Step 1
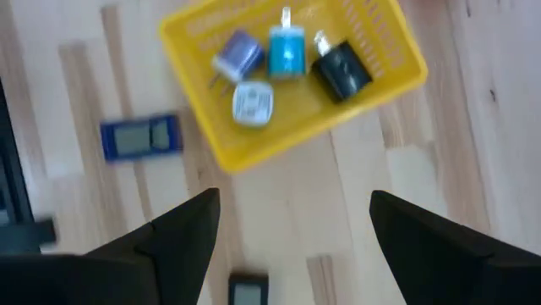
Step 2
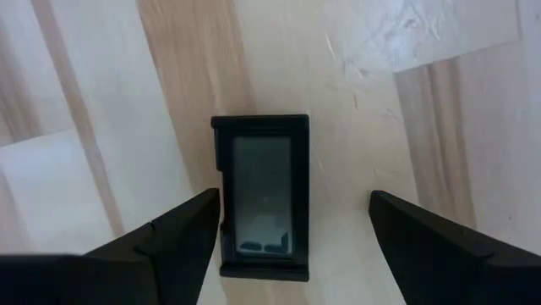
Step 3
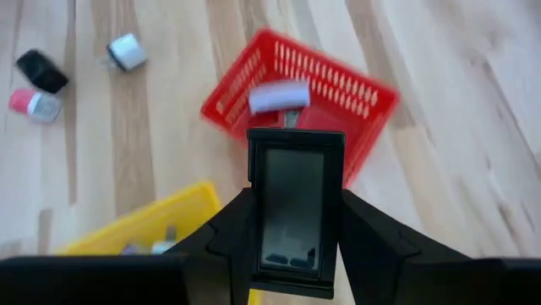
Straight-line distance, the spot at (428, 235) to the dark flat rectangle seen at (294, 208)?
~22.7 cm

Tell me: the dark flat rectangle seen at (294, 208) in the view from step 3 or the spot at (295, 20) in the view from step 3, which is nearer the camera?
The dark flat rectangle seen at (294, 208) in the view from step 3 sits closer.

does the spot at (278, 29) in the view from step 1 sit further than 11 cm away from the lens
Yep.

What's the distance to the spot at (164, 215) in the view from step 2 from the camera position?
Its depth is about 8.0 cm.

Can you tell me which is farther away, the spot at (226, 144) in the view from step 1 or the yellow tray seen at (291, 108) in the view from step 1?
I think the yellow tray seen at (291, 108) in the view from step 1.

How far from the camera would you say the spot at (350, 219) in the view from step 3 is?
It's 8.6 cm away.

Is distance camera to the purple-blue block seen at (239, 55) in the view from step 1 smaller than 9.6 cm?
Nope.

